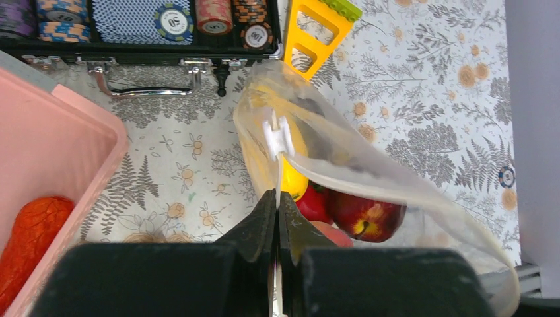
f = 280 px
Query: Okay, how far behind the surface at (10, 172) does the surface at (504, 113) sit?
Result: 244 millimeters.
Query: Please determine how far apart the surface at (217, 199) and the surface at (197, 237) are.
Result: 50 millimeters.
Query: Is the surface at (217, 199) more than 700 millimeters from where the picture was taken?
Result: No.
Query: the surface at (437, 96) or the surface at (197, 237) nearer to camera
Result: The surface at (197, 237).
Query: what depth is the surface at (154, 215) at
Result: 319 millimeters.
Query: I want to know how far the surface at (90, 94) is from the camera.
Result: 303 millimeters.
Query: What distance separates the surface at (10, 172) from the surface at (437, 96)?
Result: 573 millimeters.
